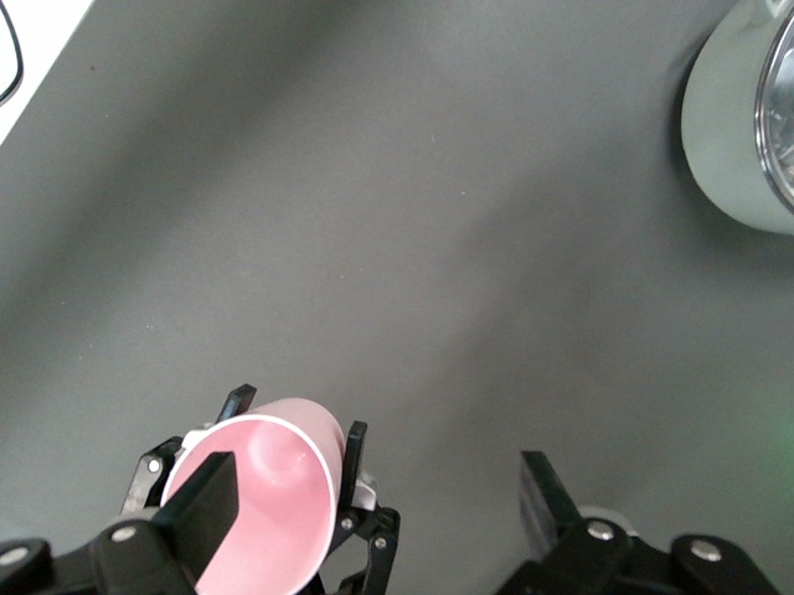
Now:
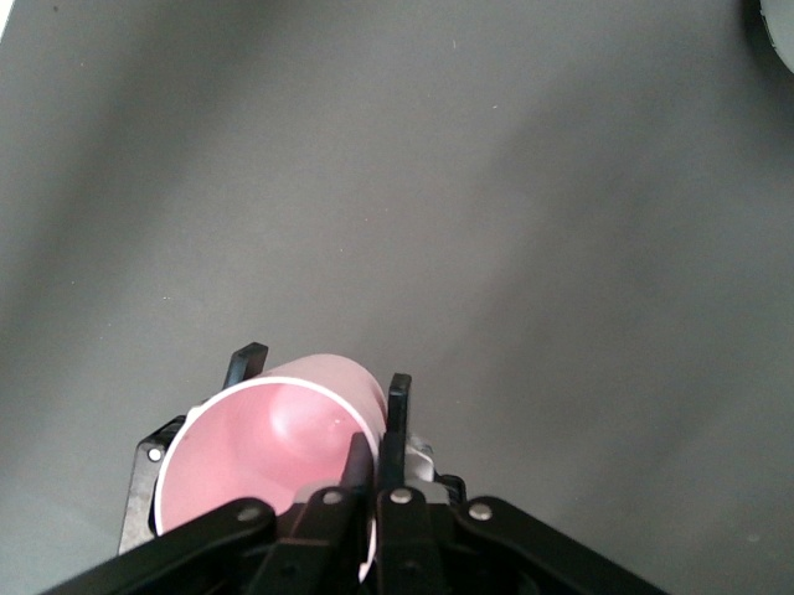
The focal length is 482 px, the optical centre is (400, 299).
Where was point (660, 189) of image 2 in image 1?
[601, 278]
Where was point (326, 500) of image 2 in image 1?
on the gripper
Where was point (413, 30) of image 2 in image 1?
[400, 122]
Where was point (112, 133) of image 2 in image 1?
[122, 175]
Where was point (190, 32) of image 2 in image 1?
[206, 100]
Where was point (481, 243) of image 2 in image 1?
[443, 308]
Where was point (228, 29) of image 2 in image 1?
[240, 101]
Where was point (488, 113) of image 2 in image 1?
[457, 198]
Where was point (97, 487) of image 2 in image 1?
[50, 502]
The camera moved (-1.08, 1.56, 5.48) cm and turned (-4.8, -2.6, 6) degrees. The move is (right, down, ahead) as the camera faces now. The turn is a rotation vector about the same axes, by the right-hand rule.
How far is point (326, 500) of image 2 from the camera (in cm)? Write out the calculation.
Match in image 1: it moves with the camera, so can't triangulate
Depth by eye ≈ 11.8 cm
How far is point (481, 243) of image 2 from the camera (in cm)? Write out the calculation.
Match in image 1: (443, 308)
Lens distortion: small
Without the rotation = (443, 308) rotated by (4.8, 2.6, -6) degrees = (464, 262)
Parallax in y = 262 − 243 = 19 px
Pixels from centre = 262 − 299 = -37 px
Depth = (focal length × move down − pixels from centre × move ahead) ÷ parallax = (482 × 1.56 − (-37) × 5.48) ÷ 19 = (751.92 − (-202.76)) ÷ 19 = 954.68 ÷ 19 = 50.2 cm
